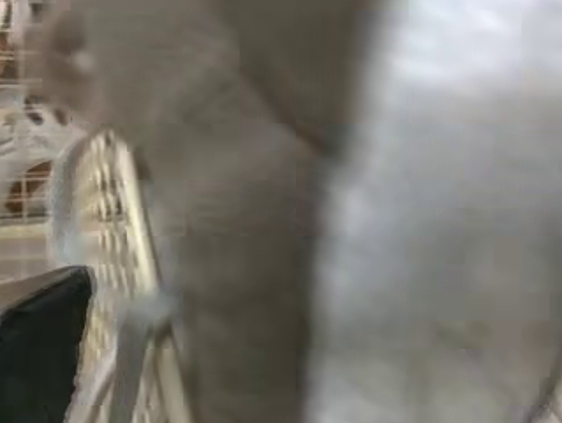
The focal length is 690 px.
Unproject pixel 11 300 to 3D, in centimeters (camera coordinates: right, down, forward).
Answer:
(-3.3, 1.1, 8.4)

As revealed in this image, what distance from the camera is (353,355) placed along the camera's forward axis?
0.251 feet

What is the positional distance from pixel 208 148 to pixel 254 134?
1.1 centimetres

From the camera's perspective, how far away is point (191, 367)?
0.348 ft

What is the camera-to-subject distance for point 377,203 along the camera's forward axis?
69mm

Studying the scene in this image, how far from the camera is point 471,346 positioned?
0.08m

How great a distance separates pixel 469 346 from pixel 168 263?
5.1cm

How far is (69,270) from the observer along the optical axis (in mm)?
101

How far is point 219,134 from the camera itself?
0.306 feet

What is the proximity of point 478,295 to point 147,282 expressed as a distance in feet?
0.20

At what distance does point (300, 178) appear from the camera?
80 mm

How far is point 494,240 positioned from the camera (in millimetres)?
74

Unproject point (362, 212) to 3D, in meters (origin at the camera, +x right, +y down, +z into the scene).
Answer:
(0.008, 0.000, 0.070)

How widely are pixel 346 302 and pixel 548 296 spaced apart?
0.86 inches

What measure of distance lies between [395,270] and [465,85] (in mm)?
20

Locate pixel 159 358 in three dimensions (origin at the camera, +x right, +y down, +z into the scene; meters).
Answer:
(-0.020, 0.024, 0.114)

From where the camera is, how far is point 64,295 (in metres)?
0.09
